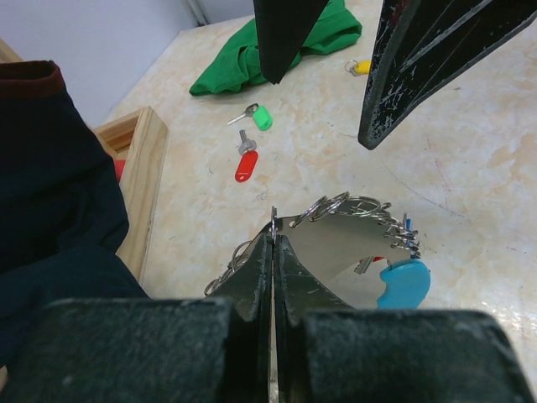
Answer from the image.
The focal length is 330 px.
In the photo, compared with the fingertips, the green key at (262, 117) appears higher.
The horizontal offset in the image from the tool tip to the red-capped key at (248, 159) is 3.3 cm left.
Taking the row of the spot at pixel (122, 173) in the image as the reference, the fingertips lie below it.
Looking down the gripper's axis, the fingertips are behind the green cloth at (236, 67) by 36.5 cm.
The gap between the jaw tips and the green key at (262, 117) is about 32.8 cm.
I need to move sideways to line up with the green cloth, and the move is 5.7 cm left.
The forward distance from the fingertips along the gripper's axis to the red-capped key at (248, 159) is 22.5 cm.
